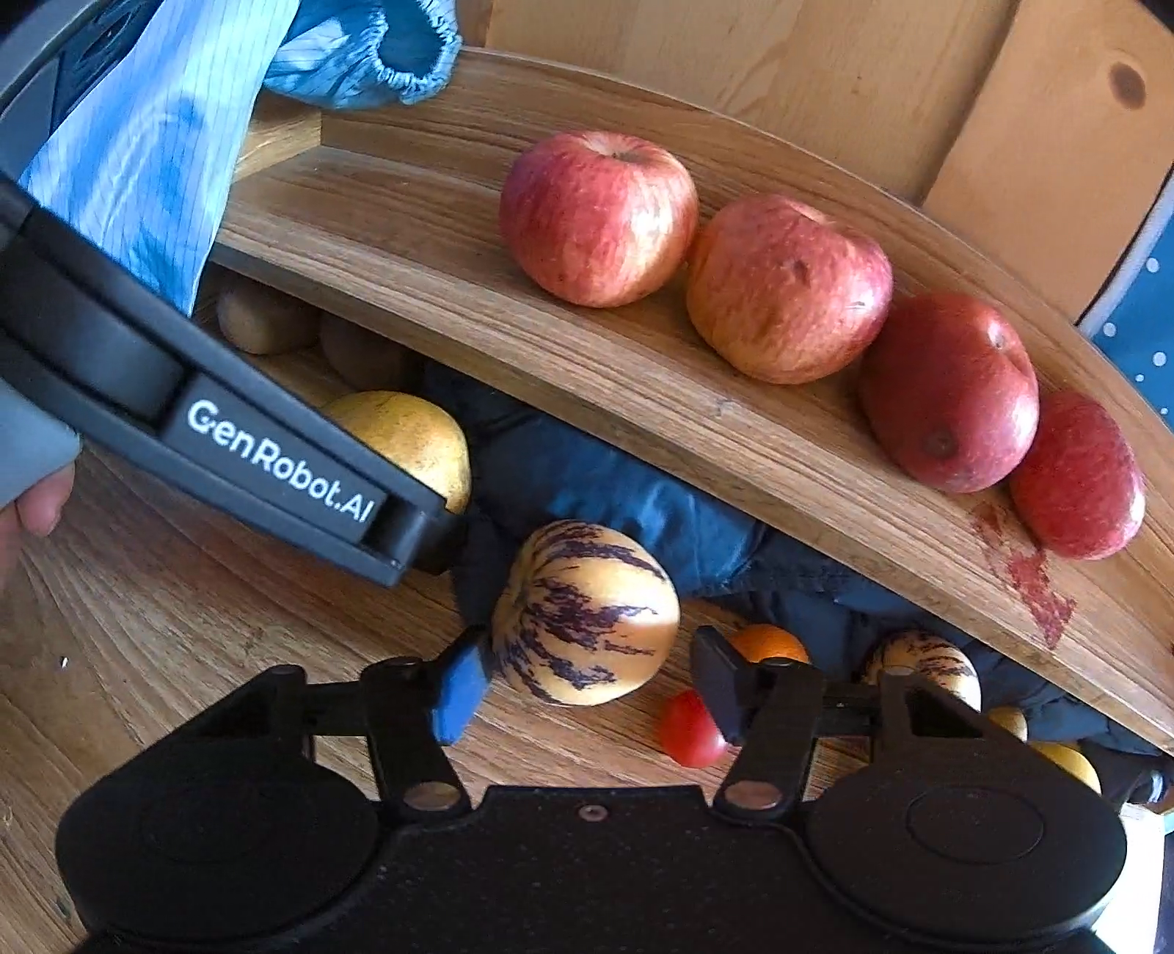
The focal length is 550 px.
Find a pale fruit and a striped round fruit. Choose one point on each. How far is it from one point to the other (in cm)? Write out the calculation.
Pale fruit: at (405, 428), depth ≈ 15.0 cm
Striped round fruit: at (585, 624), depth ≈ 13.2 cm
Difference across the image ≈ 7.3 cm
Depth difference = 15.0 - 13.2 = 1.8 cm
Distance = sqrt(difference across the image^2 + depth difference^2) = sqrt(7.3^2 + 1.8^2) = 7.5 cm
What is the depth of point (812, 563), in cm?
16.2
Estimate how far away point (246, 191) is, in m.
0.187
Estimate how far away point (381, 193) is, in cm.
19.9
